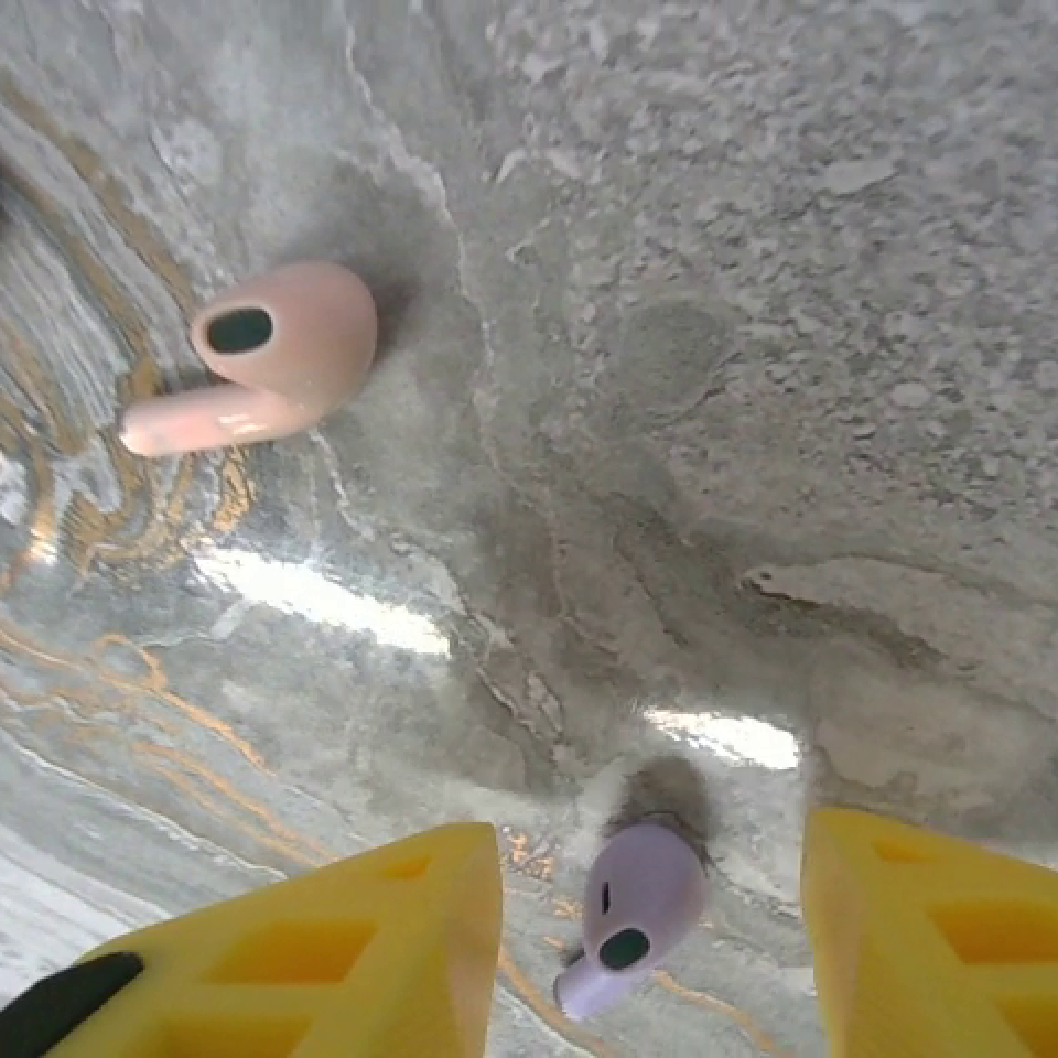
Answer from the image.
Sweeping the lilac earbud near (644,898) farther from the pink earbud near (292,336): fingers go on which side of the lilac earbud near (644,898), left or right, in the camera view?
A. right
B. left
Answer:
B
If a laser pointer held at the pink earbud near (292,336) put its dot on the lilac earbud near (644,898), in which direction across the image was it shining, left or right?
A. left
B. right
Answer:
B
